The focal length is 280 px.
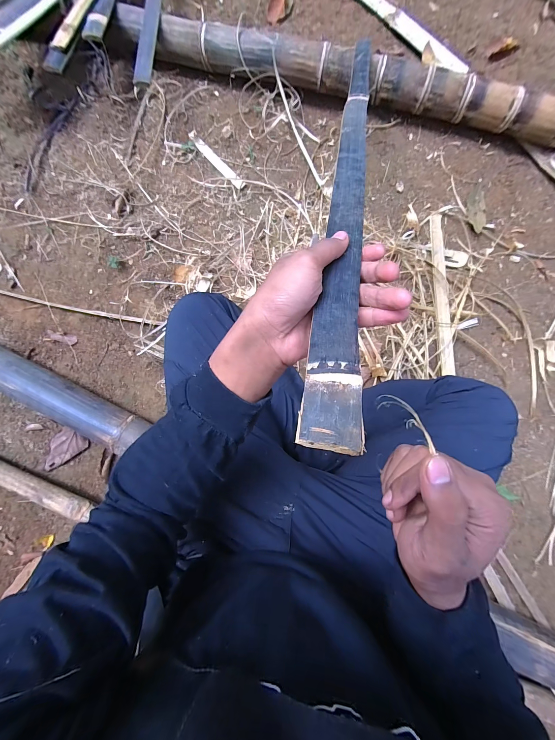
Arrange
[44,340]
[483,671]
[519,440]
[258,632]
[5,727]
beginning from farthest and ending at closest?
[44,340] → [519,440] → [483,671] → [258,632] → [5,727]

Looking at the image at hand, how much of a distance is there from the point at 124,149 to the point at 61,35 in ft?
0.690

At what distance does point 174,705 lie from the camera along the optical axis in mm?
153

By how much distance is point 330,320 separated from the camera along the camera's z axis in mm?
206

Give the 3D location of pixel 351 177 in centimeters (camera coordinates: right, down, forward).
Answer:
(8.3, -21.6, 31.0)

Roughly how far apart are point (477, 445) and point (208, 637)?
16.03 inches

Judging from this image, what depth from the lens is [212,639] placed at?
0.672 feet

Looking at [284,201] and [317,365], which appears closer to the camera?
[317,365]

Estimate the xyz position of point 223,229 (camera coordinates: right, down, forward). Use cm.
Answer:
(-13.5, -35.1, 68.8)

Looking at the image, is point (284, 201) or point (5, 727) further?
point (284, 201)

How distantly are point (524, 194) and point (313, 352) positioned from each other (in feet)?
2.804

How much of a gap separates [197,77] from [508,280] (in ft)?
3.063

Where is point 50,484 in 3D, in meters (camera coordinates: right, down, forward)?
(-0.521, 0.263, 0.635)

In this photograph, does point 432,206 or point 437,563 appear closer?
point 437,563

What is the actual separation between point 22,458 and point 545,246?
4.452ft

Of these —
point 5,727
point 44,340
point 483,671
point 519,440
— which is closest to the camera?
point 5,727

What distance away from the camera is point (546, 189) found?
666mm

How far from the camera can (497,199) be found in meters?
0.668

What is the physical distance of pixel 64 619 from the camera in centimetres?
16.8

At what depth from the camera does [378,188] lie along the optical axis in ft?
2.207

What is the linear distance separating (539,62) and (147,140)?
39.65 inches

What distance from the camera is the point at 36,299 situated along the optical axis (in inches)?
26.89

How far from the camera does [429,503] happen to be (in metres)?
0.162
